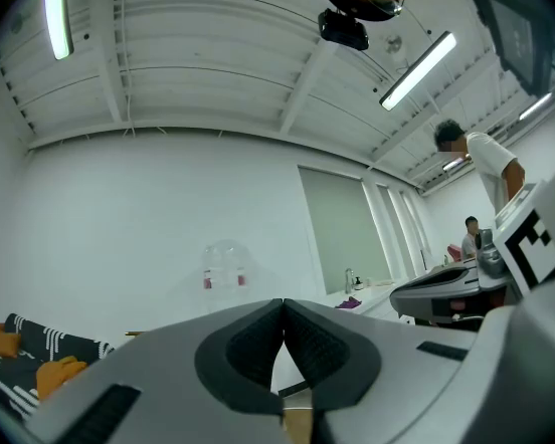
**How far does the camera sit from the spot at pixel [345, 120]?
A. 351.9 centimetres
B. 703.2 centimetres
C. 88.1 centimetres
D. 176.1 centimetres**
D. 176.1 centimetres

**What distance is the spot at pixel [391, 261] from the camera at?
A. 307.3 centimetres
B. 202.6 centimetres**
B. 202.6 centimetres

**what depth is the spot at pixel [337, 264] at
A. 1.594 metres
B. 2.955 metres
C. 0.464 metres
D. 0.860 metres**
A. 1.594 metres

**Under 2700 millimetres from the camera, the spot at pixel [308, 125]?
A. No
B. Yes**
B. Yes

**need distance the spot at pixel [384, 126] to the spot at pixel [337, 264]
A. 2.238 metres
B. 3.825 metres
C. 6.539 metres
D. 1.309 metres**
A. 2.238 metres

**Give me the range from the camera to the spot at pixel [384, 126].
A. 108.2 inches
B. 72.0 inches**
B. 72.0 inches

